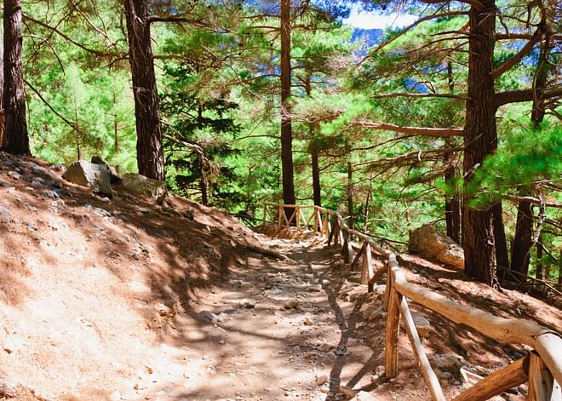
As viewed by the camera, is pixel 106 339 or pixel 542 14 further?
pixel 542 14

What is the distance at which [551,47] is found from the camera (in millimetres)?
6203

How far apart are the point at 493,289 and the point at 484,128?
318 centimetres

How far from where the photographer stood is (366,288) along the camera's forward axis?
589cm

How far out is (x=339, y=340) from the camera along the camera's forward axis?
4.37 metres

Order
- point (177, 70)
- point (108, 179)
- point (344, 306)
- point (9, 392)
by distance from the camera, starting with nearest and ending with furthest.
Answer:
point (9, 392) → point (344, 306) → point (108, 179) → point (177, 70)

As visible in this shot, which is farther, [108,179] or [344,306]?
[108,179]

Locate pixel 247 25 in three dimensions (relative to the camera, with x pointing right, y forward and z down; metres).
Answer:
(-1.18, 13.58, -6.13)

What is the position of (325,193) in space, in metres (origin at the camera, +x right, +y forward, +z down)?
(2.84, 24.72, -0.43)

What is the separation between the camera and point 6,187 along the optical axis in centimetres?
496

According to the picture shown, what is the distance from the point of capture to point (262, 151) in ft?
57.2

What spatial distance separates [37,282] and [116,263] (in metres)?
1.09

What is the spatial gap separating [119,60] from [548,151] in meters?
8.60

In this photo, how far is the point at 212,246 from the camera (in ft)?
23.6

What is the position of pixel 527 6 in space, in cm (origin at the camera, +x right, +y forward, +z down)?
(416, 656, -328)

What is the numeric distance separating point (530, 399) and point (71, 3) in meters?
9.76

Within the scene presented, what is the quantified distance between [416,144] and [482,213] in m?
5.34

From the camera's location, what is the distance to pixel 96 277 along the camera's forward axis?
431 centimetres

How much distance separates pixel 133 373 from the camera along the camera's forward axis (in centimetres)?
337

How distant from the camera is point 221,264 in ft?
22.7

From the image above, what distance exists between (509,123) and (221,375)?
839 centimetres

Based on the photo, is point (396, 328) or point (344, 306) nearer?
point (396, 328)

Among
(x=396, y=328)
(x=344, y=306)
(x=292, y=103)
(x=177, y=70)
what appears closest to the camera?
(x=396, y=328)
